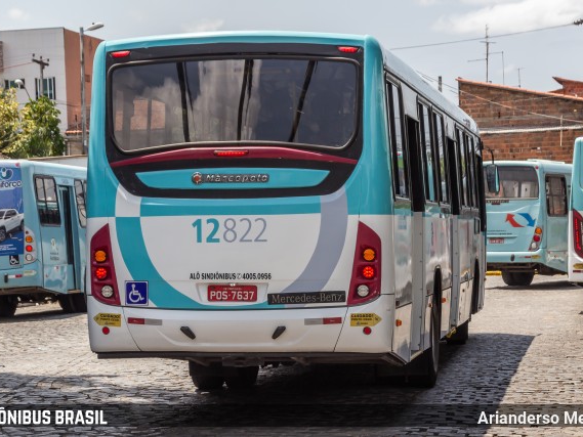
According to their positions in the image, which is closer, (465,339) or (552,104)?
(465,339)

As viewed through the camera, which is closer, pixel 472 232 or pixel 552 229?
pixel 472 232

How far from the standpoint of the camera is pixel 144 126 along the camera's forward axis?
1011cm

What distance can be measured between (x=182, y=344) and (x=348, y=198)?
63.3 inches

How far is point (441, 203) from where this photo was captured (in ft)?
43.5

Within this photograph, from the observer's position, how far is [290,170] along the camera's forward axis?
9.72 metres

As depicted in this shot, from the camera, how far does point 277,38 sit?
9.96 meters

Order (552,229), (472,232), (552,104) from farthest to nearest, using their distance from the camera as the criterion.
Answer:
(552,104), (552,229), (472,232)

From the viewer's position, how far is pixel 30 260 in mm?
24225

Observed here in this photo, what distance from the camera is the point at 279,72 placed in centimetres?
998

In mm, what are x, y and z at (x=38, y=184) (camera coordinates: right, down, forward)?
(-4659, -623, 24679)

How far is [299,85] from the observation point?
9.91 metres

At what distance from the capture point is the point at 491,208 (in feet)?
106

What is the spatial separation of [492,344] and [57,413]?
766 centimetres

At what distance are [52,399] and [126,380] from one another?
1.61 meters

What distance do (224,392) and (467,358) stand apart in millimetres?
4022

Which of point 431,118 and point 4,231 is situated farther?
point 4,231

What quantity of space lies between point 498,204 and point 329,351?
23226mm

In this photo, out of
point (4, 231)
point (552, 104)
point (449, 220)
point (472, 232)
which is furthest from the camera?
point (552, 104)

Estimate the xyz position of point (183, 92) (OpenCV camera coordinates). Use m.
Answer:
(-0.81, -0.95, 10.06)

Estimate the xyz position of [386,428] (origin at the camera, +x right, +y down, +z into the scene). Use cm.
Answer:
(69, 153, 977)

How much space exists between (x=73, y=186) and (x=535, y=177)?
11743mm

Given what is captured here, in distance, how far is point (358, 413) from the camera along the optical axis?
420 inches
